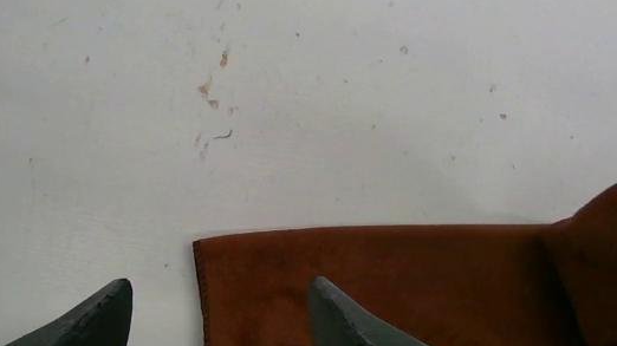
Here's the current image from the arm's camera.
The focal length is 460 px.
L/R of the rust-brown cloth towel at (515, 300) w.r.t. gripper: right
